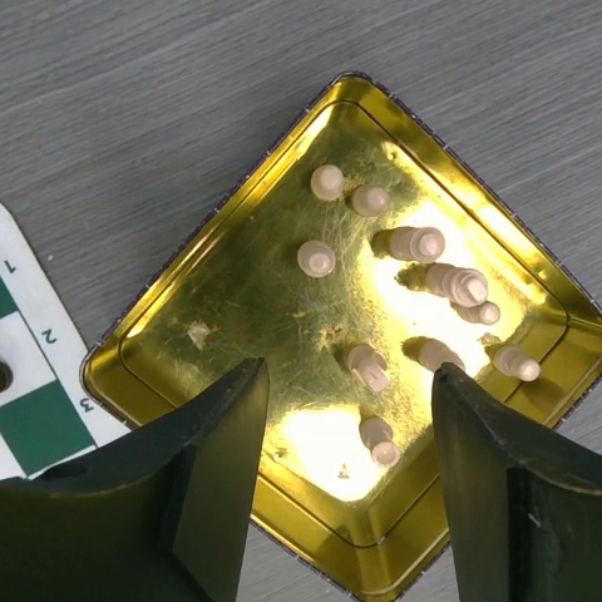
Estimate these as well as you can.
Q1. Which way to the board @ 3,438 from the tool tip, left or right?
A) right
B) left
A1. B

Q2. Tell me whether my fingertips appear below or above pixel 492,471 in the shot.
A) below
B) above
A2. B

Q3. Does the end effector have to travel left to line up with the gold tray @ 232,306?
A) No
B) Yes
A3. B

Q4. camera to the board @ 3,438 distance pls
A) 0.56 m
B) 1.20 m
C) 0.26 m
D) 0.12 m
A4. C

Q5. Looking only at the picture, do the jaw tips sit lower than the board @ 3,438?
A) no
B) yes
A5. A

